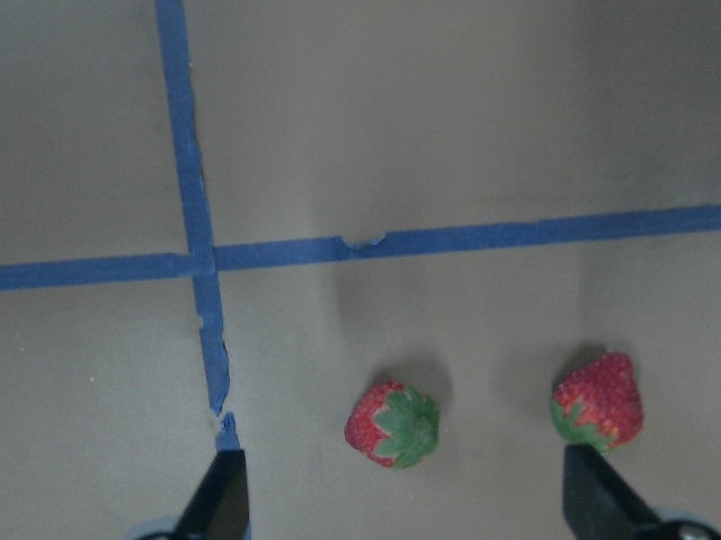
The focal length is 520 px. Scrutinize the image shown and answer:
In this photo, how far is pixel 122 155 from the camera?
0.19 meters

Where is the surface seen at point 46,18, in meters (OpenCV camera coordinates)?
(-0.111, -0.089, 0.183)

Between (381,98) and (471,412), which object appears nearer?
(381,98)

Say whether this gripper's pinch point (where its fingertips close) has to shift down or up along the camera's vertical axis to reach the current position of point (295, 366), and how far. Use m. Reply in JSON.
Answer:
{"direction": "up", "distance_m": 0.020}

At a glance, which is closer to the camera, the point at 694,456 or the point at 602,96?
the point at 602,96

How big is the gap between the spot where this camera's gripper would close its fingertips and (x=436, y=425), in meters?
0.04

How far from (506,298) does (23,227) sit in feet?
0.61

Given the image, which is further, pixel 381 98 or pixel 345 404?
pixel 345 404

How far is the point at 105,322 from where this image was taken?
20.5 centimetres

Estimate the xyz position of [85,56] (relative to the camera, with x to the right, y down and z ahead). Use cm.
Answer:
(-9.9, -7.7, 18.6)

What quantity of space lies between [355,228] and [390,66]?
2.36 inches

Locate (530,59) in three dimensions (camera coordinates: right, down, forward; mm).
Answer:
(61, -77, 189)

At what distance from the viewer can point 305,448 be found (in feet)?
0.71

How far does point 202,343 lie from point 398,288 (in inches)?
3.17

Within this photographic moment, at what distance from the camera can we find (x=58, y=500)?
21.9 cm

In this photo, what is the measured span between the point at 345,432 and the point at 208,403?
0.06m

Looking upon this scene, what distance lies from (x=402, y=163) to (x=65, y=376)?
15.7cm

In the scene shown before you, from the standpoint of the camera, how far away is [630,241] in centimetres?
20.3

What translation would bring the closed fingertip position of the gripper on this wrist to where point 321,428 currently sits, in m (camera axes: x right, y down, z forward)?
(-0.029, 0.007, 0.055)

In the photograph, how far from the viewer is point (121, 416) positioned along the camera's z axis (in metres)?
0.21

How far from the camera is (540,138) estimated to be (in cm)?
19.4

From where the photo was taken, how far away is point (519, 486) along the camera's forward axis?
0.22 metres

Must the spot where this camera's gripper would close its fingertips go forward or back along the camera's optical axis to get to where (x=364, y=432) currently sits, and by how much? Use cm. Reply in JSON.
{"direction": "forward", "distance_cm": 2.8}

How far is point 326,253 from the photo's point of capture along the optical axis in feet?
0.66

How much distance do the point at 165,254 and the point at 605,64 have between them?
0.18m
